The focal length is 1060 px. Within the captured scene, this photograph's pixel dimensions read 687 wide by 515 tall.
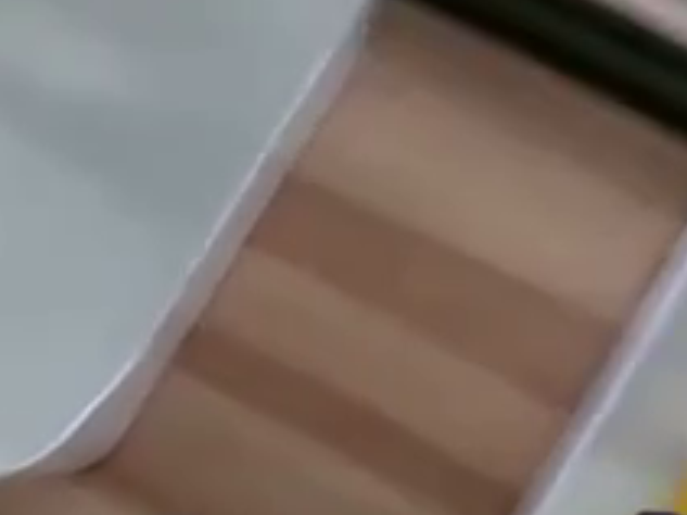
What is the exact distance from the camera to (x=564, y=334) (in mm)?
323

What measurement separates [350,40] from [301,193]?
50 mm

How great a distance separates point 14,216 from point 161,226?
45 mm

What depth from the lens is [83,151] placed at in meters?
0.330

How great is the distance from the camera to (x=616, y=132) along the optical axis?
0.345 meters

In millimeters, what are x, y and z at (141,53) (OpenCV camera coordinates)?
(-64, -63, 341)

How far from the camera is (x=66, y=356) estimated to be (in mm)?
310

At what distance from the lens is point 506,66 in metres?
0.351

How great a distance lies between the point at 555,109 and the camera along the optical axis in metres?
0.346

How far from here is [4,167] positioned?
1.074 ft

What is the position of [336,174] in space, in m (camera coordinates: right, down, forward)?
(-0.002, -0.025, 0.335)

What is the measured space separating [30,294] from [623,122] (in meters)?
0.194

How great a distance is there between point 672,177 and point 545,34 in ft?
0.199

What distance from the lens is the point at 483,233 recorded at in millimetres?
332

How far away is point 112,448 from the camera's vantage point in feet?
0.992

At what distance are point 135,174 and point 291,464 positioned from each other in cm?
10.2

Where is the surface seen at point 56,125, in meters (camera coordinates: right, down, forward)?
(-0.089, -0.040, 0.333)
